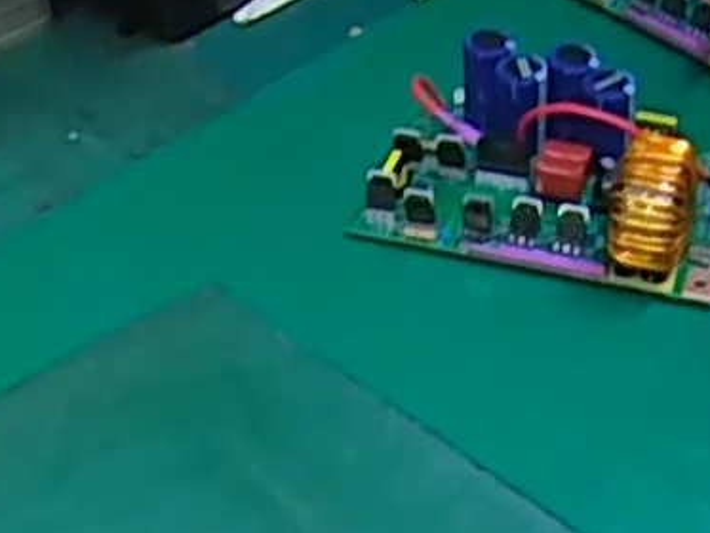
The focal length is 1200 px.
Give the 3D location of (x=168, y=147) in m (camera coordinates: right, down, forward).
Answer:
(-0.106, -0.068, 0.715)

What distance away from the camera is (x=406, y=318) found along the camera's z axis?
589mm

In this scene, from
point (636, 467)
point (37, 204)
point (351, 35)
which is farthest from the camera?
point (351, 35)

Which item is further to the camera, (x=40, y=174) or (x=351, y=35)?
(x=351, y=35)

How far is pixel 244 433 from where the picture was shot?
0.54 meters

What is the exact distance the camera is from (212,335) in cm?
59.1

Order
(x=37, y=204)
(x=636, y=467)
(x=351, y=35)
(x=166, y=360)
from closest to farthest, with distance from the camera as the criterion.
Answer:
(x=636, y=467), (x=166, y=360), (x=37, y=204), (x=351, y=35)

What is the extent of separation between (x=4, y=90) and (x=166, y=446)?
319 millimetres

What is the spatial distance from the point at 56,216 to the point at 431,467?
10.43 inches

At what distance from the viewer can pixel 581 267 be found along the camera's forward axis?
600 millimetres

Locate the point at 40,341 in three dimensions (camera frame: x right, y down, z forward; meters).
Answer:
(-0.152, 0.037, 0.608)

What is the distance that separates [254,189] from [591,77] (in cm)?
19.3

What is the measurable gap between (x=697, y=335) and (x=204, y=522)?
0.838ft

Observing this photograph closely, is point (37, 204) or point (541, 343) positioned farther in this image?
point (37, 204)

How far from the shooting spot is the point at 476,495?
1.684 feet

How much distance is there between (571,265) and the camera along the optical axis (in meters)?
0.60

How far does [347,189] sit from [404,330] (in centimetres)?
11.3

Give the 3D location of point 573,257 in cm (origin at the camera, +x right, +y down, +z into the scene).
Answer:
(11.1, -0.5, 60.3)

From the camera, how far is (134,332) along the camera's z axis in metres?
0.60

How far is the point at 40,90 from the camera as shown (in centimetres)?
76.5

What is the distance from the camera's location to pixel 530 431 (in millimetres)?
535

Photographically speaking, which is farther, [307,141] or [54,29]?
[54,29]

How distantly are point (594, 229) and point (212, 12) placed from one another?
0.33 meters
